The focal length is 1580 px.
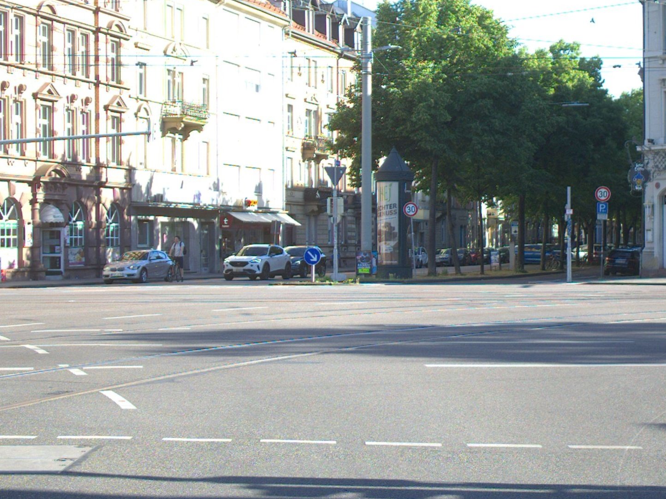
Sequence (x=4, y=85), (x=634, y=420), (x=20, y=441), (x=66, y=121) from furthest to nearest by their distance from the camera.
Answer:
(x=66, y=121), (x=4, y=85), (x=634, y=420), (x=20, y=441)

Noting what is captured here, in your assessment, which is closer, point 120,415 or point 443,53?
point 120,415

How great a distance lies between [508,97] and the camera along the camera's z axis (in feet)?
228

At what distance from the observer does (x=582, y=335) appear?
844 inches

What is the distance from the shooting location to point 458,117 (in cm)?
6664

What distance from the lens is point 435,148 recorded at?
2781 inches

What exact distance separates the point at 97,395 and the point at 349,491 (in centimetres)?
546

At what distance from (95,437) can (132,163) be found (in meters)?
65.4

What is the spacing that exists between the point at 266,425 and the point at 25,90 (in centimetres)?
5624

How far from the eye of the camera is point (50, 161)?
6824 cm

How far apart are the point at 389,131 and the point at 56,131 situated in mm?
14462

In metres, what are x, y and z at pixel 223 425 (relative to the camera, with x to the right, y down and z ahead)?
(-0.82, 1.30, 11.78)

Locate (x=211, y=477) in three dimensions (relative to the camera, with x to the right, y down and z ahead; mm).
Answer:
(-718, 1347, 9390)

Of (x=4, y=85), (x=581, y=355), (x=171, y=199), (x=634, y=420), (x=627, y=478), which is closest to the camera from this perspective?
(x=627, y=478)

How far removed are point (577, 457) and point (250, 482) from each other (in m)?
2.47

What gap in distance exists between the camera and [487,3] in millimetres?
69568

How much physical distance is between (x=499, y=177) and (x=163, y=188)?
55.2ft

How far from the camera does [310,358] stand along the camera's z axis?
17603 millimetres

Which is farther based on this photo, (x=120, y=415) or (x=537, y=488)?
(x=120, y=415)

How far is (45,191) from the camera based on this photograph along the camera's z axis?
67.7 meters

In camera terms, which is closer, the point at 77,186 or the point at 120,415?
the point at 120,415

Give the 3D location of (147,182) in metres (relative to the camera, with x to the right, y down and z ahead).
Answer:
(-8.96, -3.21, 76.63)

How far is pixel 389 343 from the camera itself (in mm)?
19795
